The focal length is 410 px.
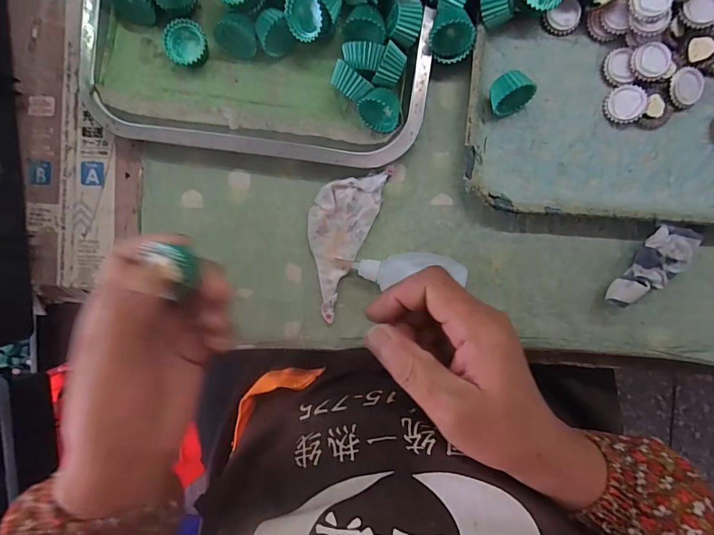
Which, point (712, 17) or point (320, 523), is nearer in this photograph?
point (320, 523)

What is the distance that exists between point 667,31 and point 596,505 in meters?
0.32

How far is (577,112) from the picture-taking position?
30.7cm

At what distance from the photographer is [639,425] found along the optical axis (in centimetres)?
102.9

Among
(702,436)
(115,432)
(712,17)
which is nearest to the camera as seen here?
(115,432)

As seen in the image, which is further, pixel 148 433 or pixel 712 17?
pixel 712 17

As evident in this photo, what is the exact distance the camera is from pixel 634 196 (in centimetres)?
30.0

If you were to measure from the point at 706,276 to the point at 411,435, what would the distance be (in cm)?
25.8

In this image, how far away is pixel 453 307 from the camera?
0.22 m

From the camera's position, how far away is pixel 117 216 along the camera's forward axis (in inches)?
13.65

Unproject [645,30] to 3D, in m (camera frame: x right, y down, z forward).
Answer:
(0.206, -0.169, 0.282)

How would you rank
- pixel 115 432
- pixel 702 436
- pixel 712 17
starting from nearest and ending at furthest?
pixel 115 432
pixel 712 17
pixel 702 436

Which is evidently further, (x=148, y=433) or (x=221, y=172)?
(x=221, y=172)

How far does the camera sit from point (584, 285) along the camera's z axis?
1.034ft

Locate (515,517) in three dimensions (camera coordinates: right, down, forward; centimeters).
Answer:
(8.9, 14.0, 22.5)

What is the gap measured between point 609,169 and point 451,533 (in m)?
0.28

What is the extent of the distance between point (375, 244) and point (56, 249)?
0.27 metres

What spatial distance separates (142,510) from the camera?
260 millimetres

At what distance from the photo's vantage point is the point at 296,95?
327 mm

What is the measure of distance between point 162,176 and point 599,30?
1.173 ft

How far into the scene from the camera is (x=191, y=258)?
238 millimetres

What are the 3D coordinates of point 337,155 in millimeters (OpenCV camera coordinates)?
(-14, -85, 308)

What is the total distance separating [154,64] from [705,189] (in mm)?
438
